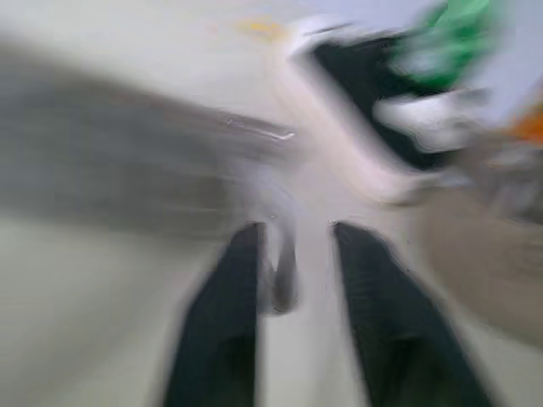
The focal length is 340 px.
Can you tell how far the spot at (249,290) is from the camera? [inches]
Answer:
2.7
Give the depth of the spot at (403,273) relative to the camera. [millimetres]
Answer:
74
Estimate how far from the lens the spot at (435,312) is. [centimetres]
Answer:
6.6
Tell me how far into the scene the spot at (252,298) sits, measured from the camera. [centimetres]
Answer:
6.6
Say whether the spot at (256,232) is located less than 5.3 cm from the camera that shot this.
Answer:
no
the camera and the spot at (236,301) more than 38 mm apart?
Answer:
yes
